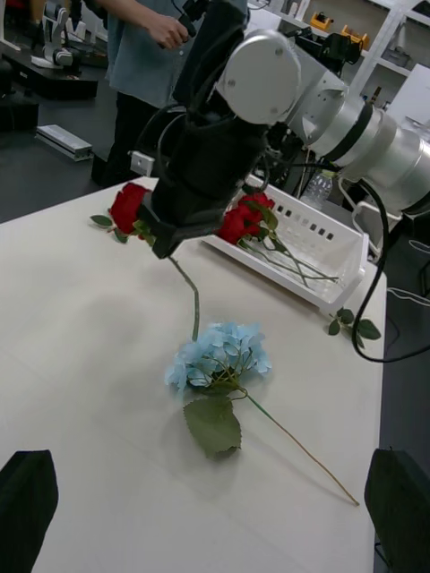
How far does the shallow white plastic tray at pixel [309, 256] lie from the point of view of this shot, in cm? Roughly is fine. Number only.
=> 93
What's the z-distance of point [29, 32] from the camera, in cm? Roughly is fine. Number only.
=> 458
Point [263, 237] vs point [30, 160], which is nearer the lens?
=> point [263, 237]
In the actual world, the held rose at pixel [127, 206] is how far from the shallow white plastic tray at pixel [309, 256], in cm? Roughly is fine. Number only.
=> 57
What's the distance from my viewpoint to the held rose at pixel [127, 206], in cm? Roughly is fine. Number only.
=> 51
